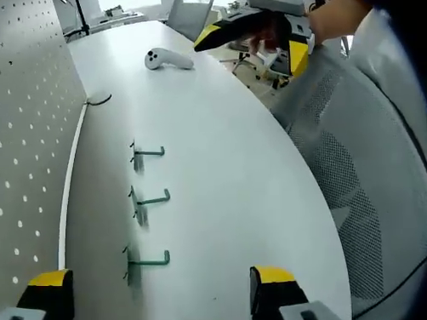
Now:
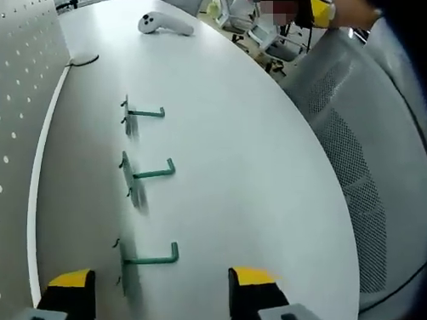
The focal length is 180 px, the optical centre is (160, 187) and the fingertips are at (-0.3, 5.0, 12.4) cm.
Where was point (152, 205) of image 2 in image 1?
[152, 223]
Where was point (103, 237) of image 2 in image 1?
[115, 246]
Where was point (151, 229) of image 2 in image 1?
[151, 240]
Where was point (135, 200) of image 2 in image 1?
[140, 220]
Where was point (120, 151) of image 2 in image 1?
[129, 185]
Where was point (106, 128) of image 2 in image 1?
[119, 165]
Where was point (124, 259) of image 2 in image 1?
[129, 261]
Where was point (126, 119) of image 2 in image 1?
[134, 159]
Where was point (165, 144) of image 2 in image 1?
[165, 177]
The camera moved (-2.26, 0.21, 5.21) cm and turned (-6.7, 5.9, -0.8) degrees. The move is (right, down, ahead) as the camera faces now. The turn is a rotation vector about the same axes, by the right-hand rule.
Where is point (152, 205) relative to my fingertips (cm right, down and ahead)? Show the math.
Match in image 1: (152, 223)
Lens distortion: small
With the camera's turn undone = (152, 223) rotated by (6.7, -5.9, 0.8) degrees = (133, 202)
Shift in x = 133 - 152 = -19 px
Pixels from centre = 133 - 160 = -27 px
Depth = (focal length * move right - pixels from centre * move ahead) / shift = (180 * (-2.26) - (-27) * 5.21) / (-19) = (-406.8 - (-140.67)) / (-19) = -266.13 / (-19) = 14.0 cm
Right of the camera = (x - centre x) * depth / focal length = (152 - 160) * 14.0 / 180 = -0.6 cm
Down from the camera = (y - centre y) * depth / focal length = (205 - 187) * 14.0 / 180 = 1.4 cm
Offset = (right, down, depth) - fingertips = (-0.6, 1.4, 14.0) - (-0.3, 5.0, 12.4) = (-0.3, -3.6, 1.6) cm
Between the fingers? no
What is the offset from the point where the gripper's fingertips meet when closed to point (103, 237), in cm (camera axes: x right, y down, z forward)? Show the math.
Match in image 1: (115, 246)
Lens distortion: too large to triangulate
Estimated depth ≈ 13.1 cm
Right of the camera ≈ -4.4 cm
Down from the camera ≈ 3.8 cm
Offset = (right, down, depth) - fingertips = (-4.4, 3.8, 13.1) - (-0.3, 5.0, 12.4) = (-4.1, -1.2, 0.7) cm
Between the fingers? maybe
